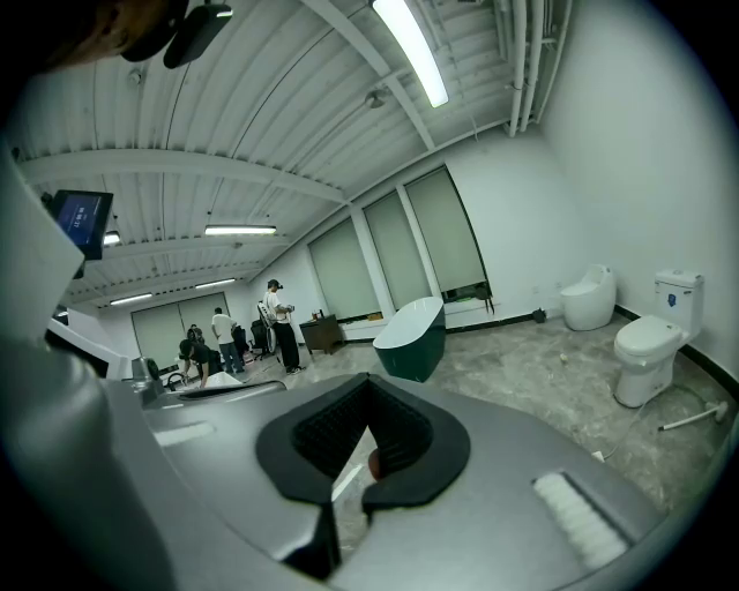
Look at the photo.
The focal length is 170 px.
Query: Find the real distance, not the image one, between point [301, 233] and point [333, 272]. [m] Just the number.
Result: 1.16
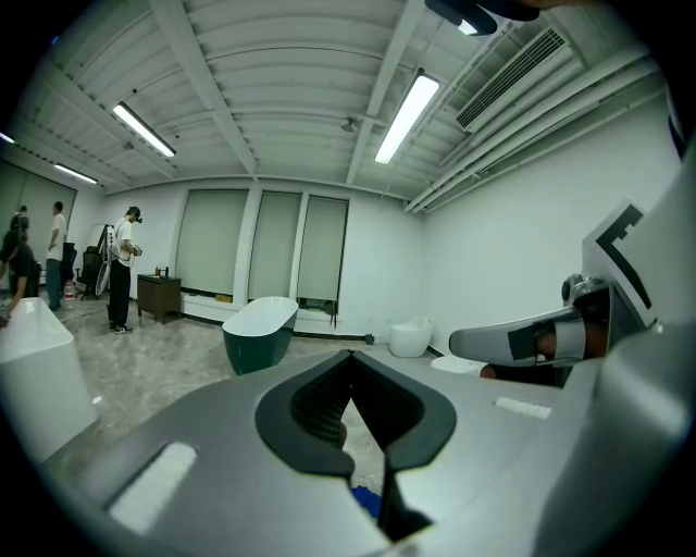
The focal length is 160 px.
Query: Find the real distance, not the image one, between point [456, 366] and point [349, 218]. [m] Just the number.
Result: 2.67
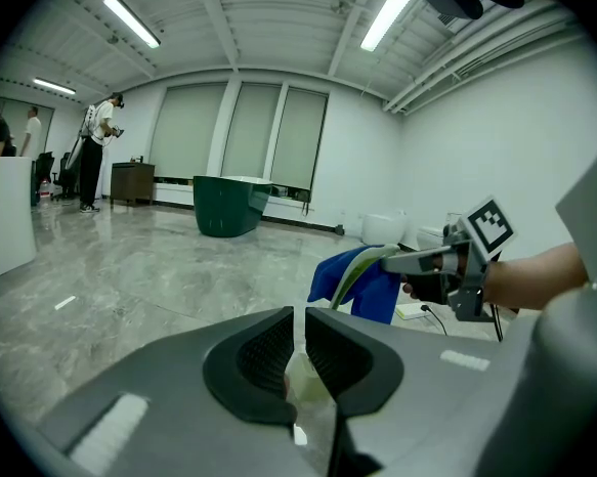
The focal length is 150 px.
Query: Find the real distance, not the image one, between point [283, 137] and point [168, 260]. [m] Just the number.
Result: 2.55
